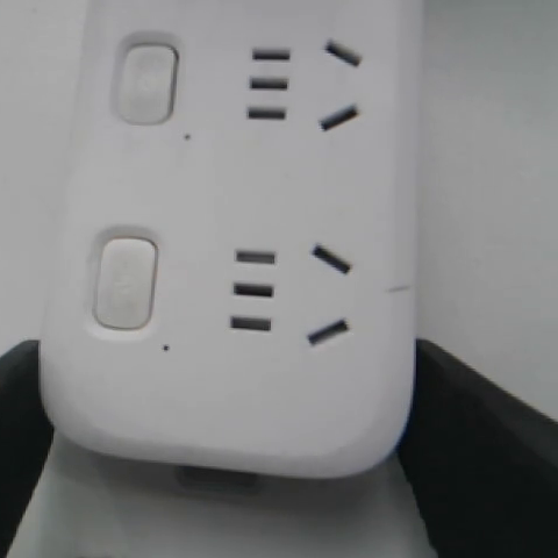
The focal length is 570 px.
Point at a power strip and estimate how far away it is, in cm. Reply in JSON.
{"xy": [224, 385], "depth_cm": 10.2}
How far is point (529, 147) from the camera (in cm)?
13.8
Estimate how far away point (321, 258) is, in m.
0.106
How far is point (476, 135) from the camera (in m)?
0.140
